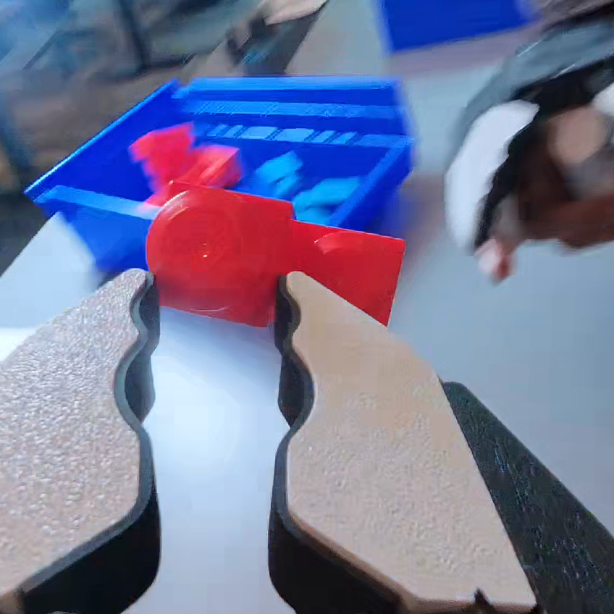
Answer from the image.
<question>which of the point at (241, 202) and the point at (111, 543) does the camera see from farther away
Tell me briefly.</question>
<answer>The point at (241, 202), by depth.</answer>
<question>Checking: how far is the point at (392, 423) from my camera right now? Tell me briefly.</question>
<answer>Close to 89 millimetres.</answer>
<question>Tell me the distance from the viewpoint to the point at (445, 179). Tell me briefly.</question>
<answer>Estimated at 578 millimetres.</answer>
